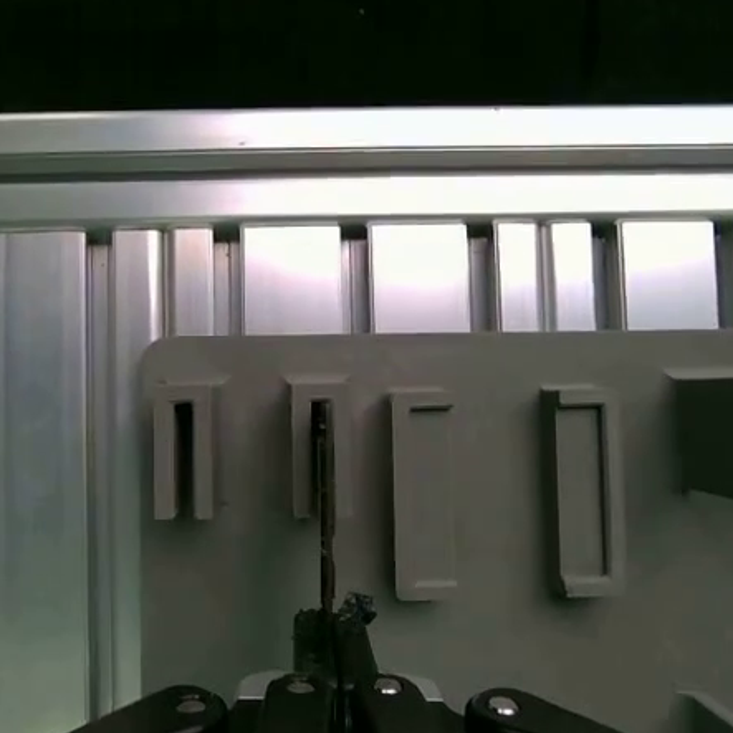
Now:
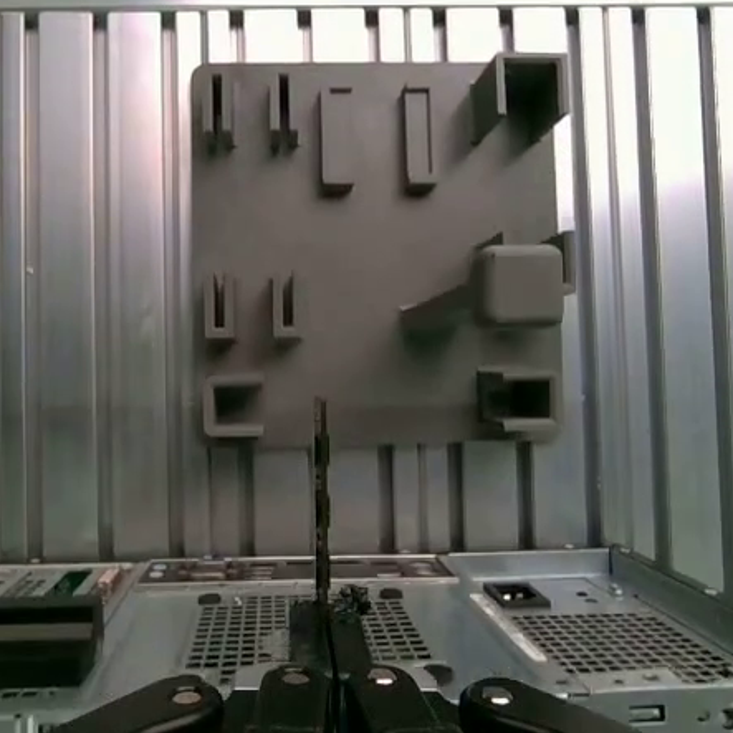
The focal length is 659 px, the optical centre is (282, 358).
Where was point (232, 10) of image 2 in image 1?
[219, 225]
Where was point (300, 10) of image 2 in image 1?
[346, 224]
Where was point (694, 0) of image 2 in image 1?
out of view
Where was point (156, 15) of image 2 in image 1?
[76, 235]
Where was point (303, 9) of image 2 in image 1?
[352, 221]
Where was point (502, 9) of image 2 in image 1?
[718, 220]
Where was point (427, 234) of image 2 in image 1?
[589, 670]
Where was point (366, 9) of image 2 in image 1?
[469, 221]
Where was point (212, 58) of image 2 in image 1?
[180, 318]
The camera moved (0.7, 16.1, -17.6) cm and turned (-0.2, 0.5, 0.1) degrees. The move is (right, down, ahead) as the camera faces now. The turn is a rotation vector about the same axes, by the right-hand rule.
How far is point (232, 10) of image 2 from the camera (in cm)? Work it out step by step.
Same point in image 1: (219, 225)
Lens distortion: small
Corrected for the turn = (219, 225) rotated by (0.2, -0.5, -0.1) degrees = (213, 223)
Disparity in y = 223 - 10 = 213 px
Pixels from centre = 223 - 358 = -135 px
Depth = (focal length * move down - pixels from centre * move ahead) / disparity = (659 * 16.1 - (-135) * (-17.6)) / 213 = (10609.9 - 2376) / 213 = 8233.9 / 213 = 38.7 cm
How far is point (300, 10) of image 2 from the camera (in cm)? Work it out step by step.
Same point in image 1: (346, 224)
Lens distortion: small
Corrected for the turn = (346, 224) rotated by (0.2, -0.5, -0.1) degrees = (340, 222)
Disparity in y = 222 - 10 = 212 px
Pixels from centre = 222 - 358 = -136 px
Depth = (focal length * move down - pixels from centre * move ahead) / disparity = (659 * 16.1 - (-136) * (-17.6)) / 212 = (10609.9 - 2393.6) / 212 = 8216.3 / 212 = 38.8 cm
